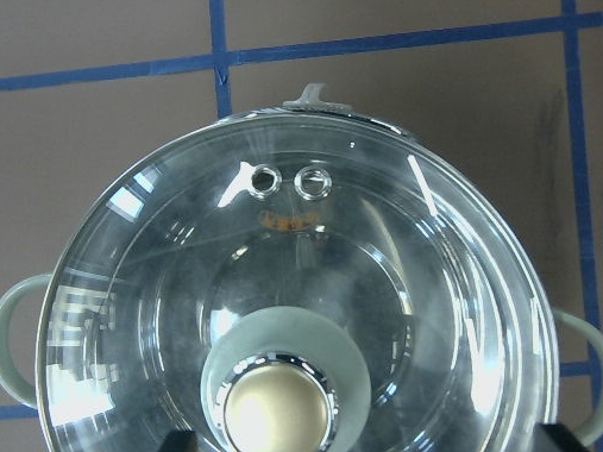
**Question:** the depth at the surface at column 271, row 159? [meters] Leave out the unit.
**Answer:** 0.270

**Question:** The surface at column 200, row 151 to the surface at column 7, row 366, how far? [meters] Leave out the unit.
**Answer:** 0.154

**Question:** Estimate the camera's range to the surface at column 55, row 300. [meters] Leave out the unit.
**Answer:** 0.268

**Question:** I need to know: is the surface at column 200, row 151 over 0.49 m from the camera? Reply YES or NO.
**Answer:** NO.

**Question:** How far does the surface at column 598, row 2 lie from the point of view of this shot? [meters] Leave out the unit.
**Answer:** 0.366

